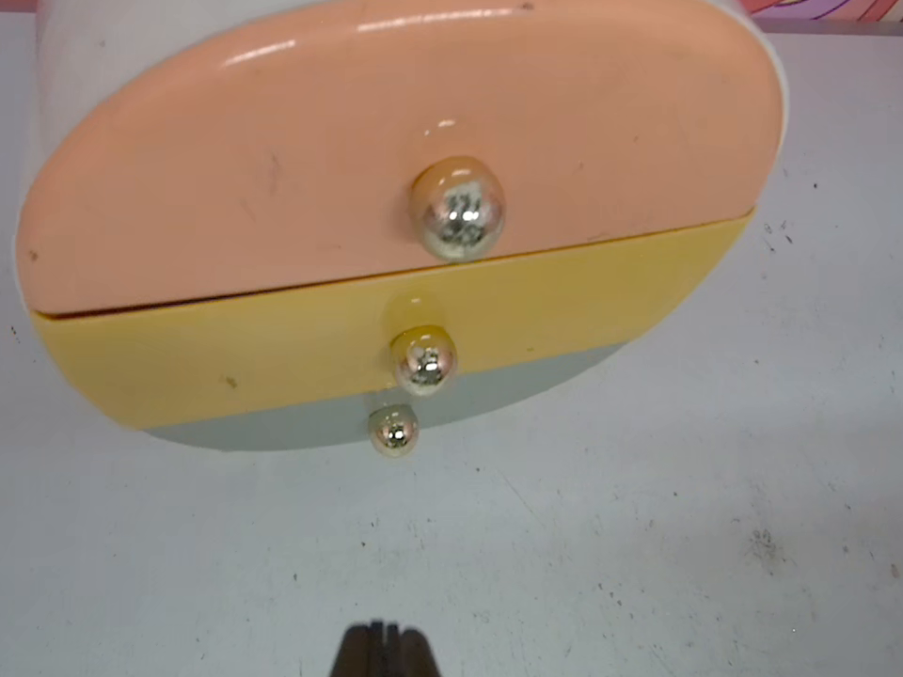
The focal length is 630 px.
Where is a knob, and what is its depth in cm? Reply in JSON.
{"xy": [454, 197], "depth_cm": 13.8}
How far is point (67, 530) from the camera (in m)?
0.31
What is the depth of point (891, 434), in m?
0.37
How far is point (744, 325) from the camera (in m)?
0.39
